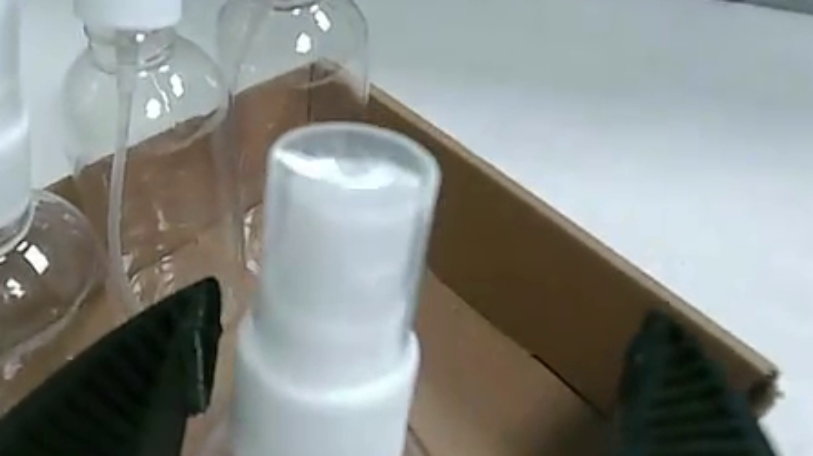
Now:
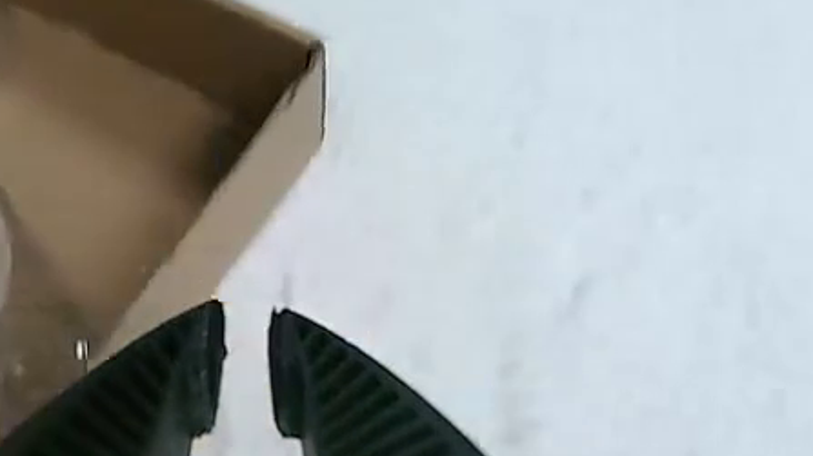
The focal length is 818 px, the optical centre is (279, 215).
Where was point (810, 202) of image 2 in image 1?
out of view
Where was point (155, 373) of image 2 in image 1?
on the gripper
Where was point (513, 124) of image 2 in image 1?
out of view
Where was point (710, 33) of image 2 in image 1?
out of view
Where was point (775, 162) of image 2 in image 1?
out of view
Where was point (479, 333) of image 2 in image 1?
out of view
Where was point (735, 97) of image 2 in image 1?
out of view
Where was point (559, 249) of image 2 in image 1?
out of view
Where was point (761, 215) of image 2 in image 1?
out of view
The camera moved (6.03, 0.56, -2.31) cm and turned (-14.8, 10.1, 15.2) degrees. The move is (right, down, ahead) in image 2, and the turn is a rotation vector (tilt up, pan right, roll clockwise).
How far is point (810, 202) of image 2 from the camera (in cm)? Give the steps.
Same point in image 1: out of view, so can't triangulate
Depth ≈ 25.9 cm
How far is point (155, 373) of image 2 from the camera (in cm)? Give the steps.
Same point in image 1: it moves with the camera, so can't triangulate
Depth ≈ 11.9 cm
